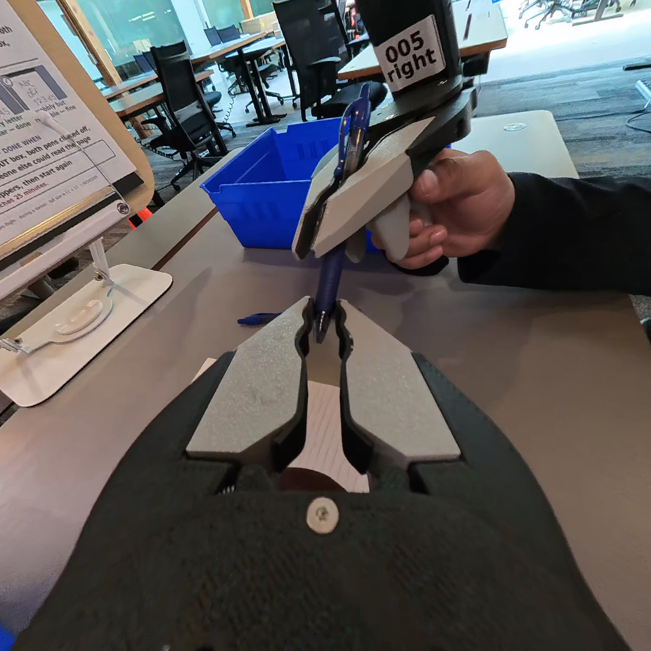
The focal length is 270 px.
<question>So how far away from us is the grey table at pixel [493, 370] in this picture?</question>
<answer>22.8 cm.</answer>
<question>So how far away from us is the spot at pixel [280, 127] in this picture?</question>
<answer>350.6 cm.</answer>
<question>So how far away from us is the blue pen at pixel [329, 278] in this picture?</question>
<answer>13.5 cm.</answer>
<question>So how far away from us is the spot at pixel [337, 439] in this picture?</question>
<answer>21.6 cm.</answer>
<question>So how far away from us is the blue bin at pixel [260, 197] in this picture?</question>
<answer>33.5 cm.</answer>
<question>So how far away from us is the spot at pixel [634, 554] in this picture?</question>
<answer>14.8 cm.</answer>
